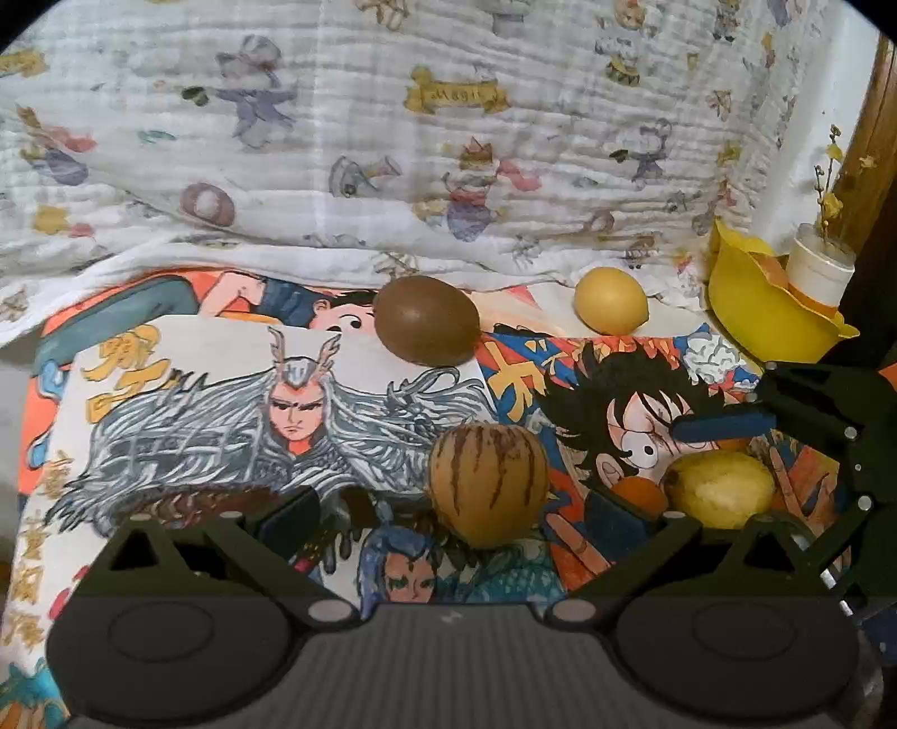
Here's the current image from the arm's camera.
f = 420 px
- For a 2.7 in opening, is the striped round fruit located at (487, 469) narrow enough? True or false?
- true
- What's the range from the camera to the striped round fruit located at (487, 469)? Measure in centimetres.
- 15.6 cm
